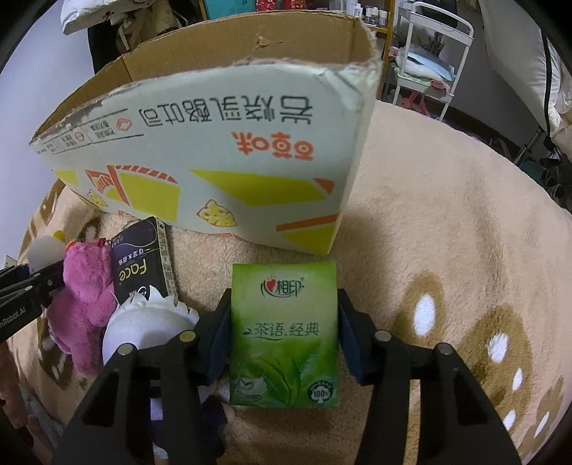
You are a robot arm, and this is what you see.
How far away from the viewer does the cardboard box at (221, 161) sit? Give it in metres. I'd say 0.072 metres.
please estimate depth for the green tissue pack at (284, 333)
Give it in metres. The depth is 0.090 metres.
How far off is the spot at (155, 224) from whoever took this picture? Give it in metres. Around 0.132 metres.
